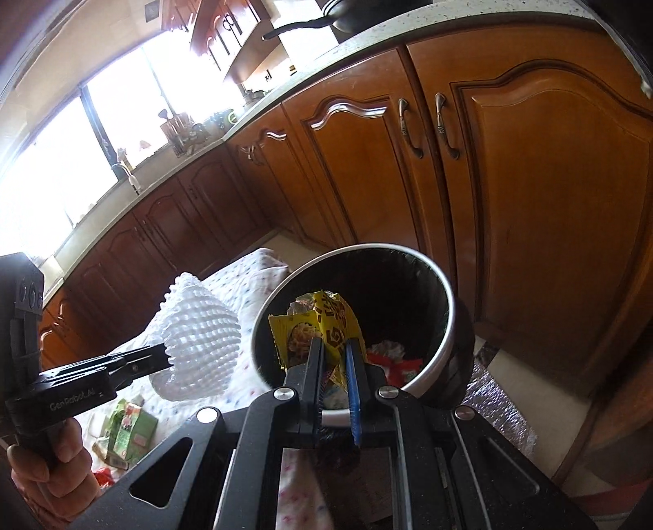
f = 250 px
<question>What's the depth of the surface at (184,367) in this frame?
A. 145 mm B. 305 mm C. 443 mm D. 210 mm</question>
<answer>A.</answer>
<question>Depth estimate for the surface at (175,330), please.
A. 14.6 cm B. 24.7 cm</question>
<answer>A.</answer>
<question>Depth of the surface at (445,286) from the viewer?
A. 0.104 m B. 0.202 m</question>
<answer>B.</answer>
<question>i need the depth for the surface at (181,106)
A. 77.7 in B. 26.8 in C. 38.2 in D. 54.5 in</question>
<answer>D.</answer>
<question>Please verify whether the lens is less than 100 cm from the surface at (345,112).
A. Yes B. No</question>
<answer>A.</answer>
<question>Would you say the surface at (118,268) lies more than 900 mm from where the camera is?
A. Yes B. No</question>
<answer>A.</answer>
